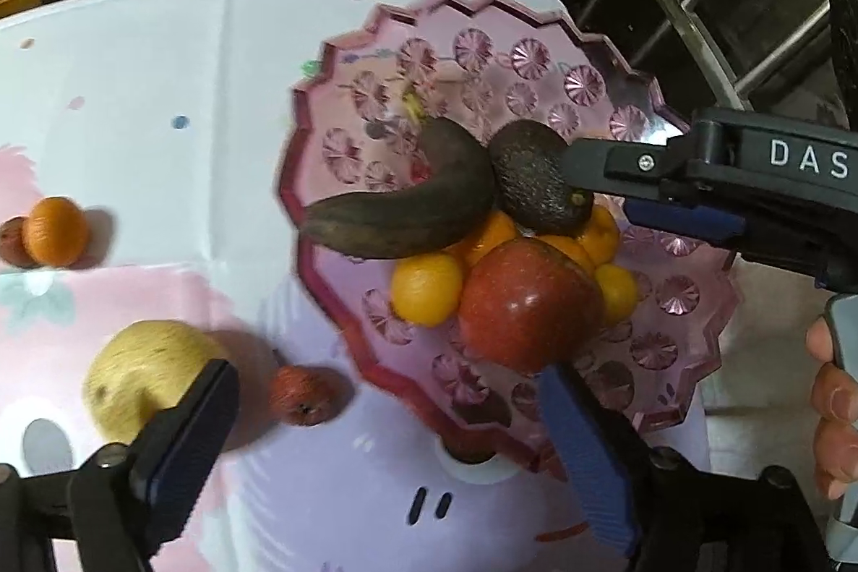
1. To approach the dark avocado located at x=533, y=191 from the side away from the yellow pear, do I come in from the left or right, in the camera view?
Right
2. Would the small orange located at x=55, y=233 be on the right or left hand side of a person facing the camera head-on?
Right
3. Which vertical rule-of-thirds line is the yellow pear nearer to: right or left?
Left
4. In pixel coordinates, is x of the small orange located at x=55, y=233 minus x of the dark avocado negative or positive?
Negative
